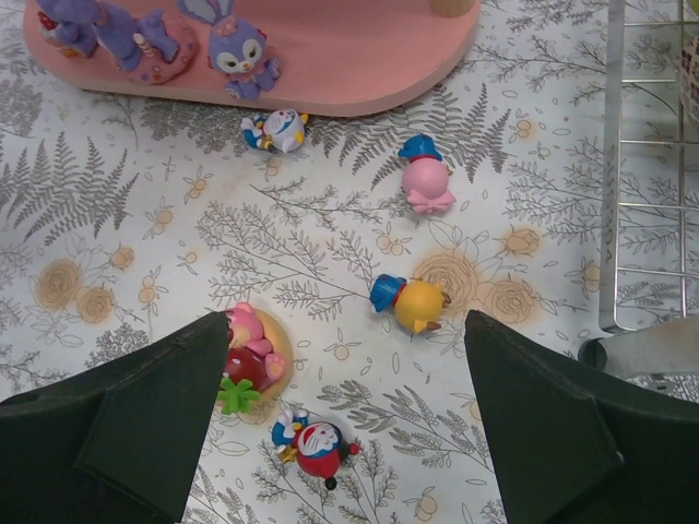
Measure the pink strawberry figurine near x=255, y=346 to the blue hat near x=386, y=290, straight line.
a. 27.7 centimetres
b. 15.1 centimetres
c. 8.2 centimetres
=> c
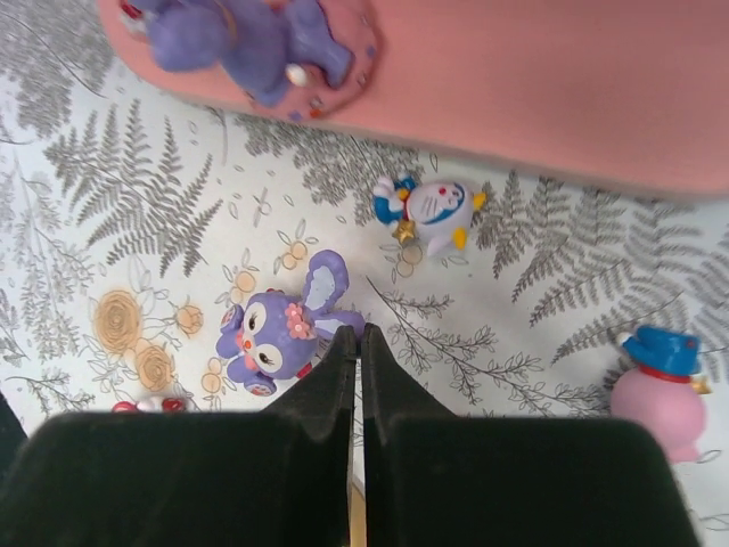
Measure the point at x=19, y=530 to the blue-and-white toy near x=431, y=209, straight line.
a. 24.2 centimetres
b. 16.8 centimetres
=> b
